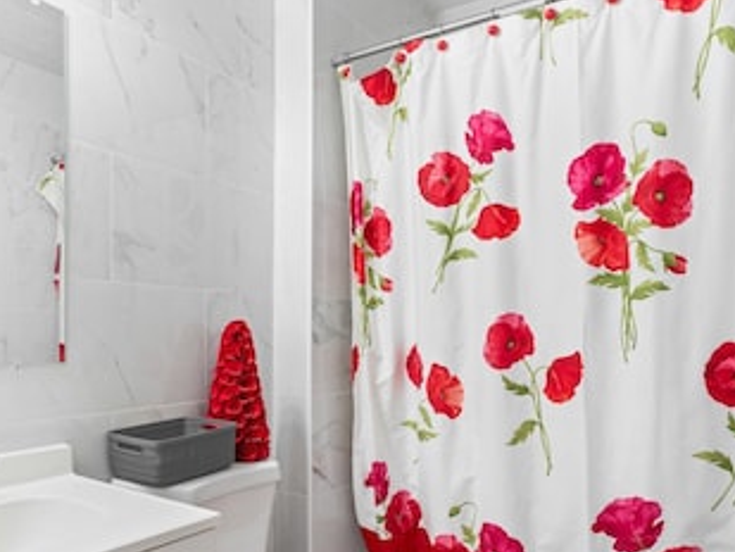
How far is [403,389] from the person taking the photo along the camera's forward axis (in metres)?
1.83

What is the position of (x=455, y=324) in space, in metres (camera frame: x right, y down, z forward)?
(0.23, 0.14, 1.74)

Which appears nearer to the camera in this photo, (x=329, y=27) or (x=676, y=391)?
(x=676, y=391)

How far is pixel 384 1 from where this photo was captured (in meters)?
2.27

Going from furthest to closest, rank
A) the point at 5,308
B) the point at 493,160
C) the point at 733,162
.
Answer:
the point at 493,160, the point at 733,162, the point at 5,308

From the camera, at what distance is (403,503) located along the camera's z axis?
1797 mm

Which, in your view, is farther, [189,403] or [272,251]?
[272,251]

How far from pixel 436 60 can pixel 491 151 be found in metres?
0.32

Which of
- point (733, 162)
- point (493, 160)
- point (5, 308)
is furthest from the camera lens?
point (493, 160)

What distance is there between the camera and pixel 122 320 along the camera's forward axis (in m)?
1.42

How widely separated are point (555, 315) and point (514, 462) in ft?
1.30

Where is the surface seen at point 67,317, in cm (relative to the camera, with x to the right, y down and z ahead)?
(-66, 9, 130)

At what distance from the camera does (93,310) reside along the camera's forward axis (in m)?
1.36

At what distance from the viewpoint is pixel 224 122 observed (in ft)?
5.77

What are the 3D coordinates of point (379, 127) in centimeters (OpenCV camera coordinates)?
(2, -43, 192)

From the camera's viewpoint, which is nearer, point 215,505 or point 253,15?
point 215,505

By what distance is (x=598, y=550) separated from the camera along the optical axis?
1523mm

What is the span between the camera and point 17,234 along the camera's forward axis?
1227 mm

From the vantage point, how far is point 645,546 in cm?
147

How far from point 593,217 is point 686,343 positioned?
0.36 meters

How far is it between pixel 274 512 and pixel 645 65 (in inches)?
60.1

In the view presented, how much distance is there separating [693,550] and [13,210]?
5.44ft

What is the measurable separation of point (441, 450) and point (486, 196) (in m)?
0.71
